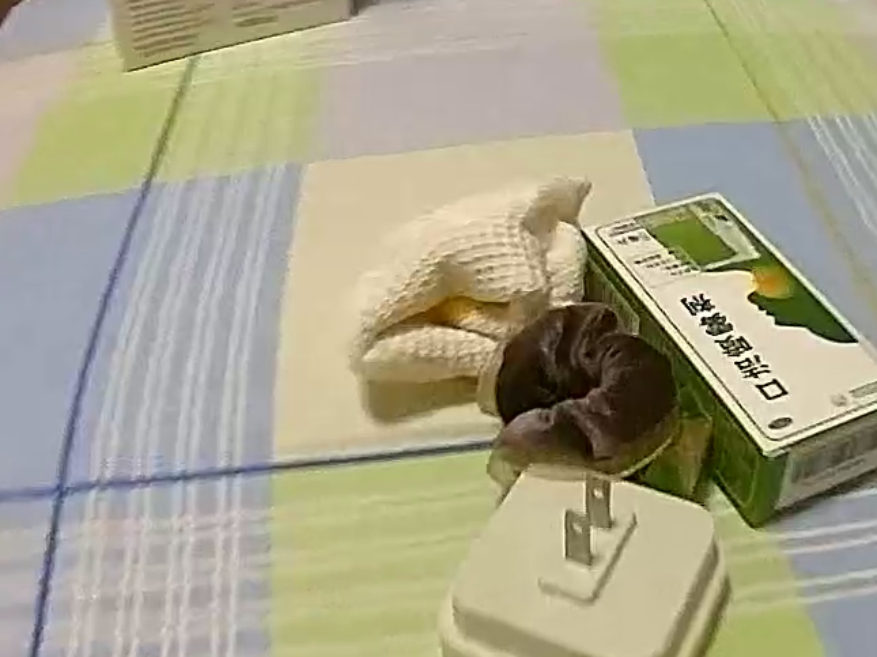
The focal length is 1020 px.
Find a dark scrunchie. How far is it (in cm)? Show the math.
Pixel: (586, 389)
Opposite edges: (494, 377), (675, 396)
Span in pixels = √((675 − 494)² + (396 − 377)²) = 182 px
Actual span ≈ 5.2 cm
Depth = focal length × actual span / span in pixels = 1020 × 5.2 / 182 = 29.1 cm
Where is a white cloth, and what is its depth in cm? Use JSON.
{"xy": [464, 294], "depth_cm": 30.3}
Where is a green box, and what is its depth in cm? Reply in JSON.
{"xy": [749, 355], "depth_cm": 29.5}
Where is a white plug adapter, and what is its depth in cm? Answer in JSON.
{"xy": [586, 614], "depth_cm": 23.9}
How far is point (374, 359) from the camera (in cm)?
29.6
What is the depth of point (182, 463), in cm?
30.4
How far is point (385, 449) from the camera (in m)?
0.31
